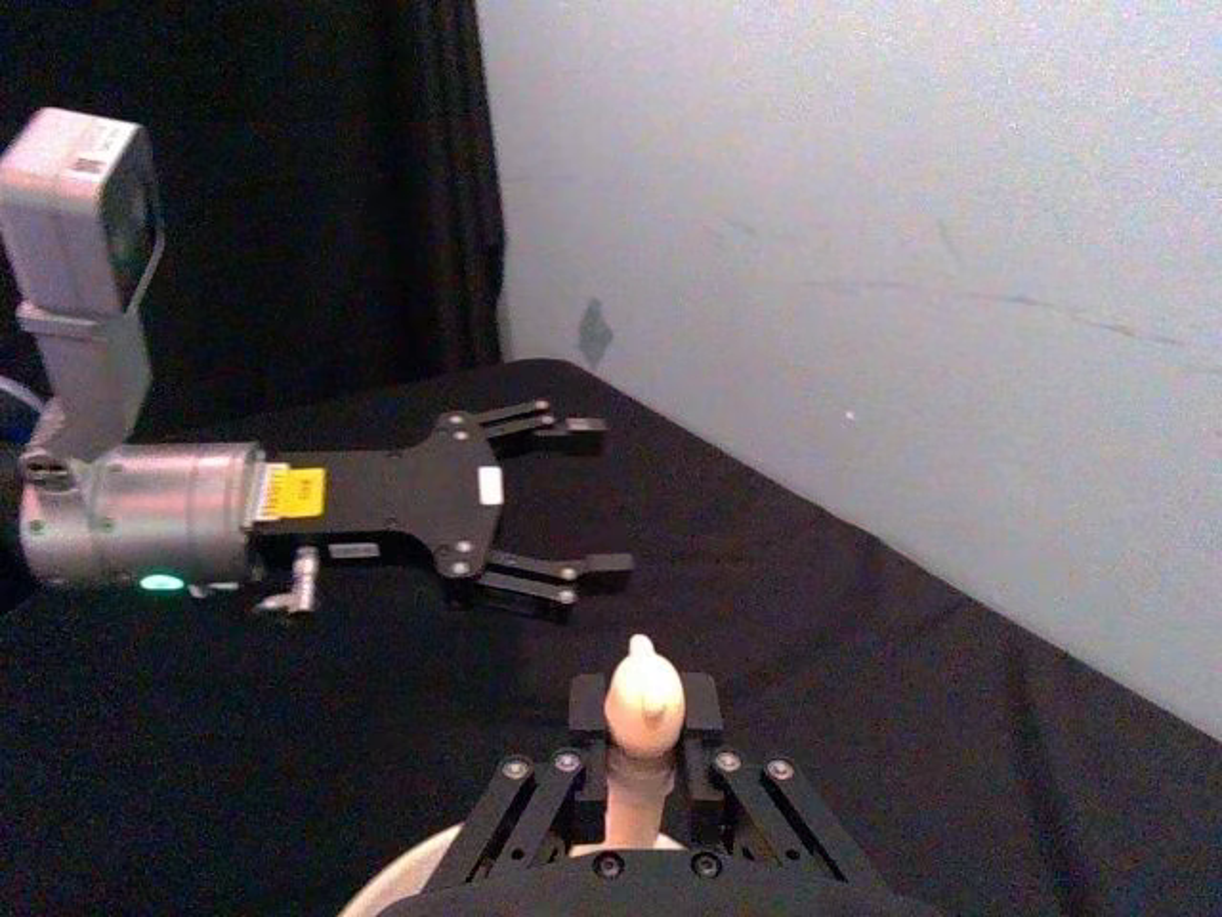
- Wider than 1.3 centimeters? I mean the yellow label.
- Yep
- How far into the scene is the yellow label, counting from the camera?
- 29.7 centimeters
